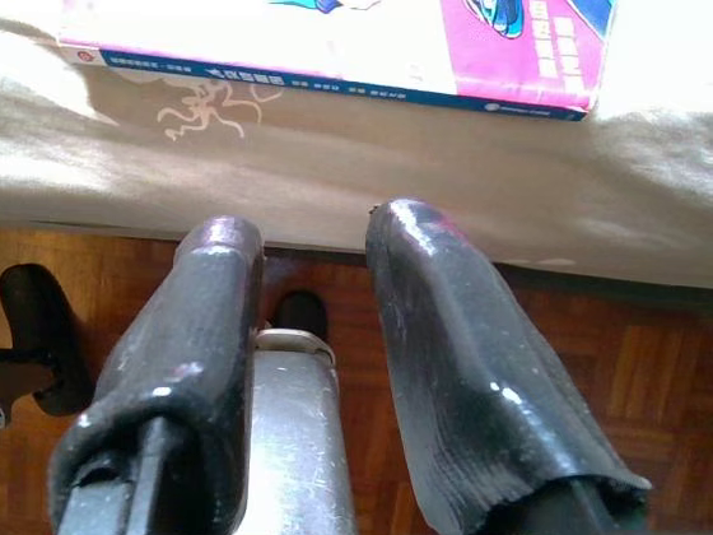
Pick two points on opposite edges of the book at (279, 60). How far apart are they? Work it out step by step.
Physical size ≈ 22.7 cm
Edges: (78, 60), (605, 60)
Size in the image = 605 - 78 = 527 px
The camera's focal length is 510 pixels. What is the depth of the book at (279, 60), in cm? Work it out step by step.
Depth = focal length · physical size / size in the image = 510 · 22.7 / 527 = 22.0 cm
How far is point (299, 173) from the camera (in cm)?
25.0
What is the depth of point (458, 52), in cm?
20.9
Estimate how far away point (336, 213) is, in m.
0.26
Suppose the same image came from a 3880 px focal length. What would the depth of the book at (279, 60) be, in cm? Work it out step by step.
Depth = focal length · physical size / size in the image = 3880 · 22.7 / 527 = 167.1 cm
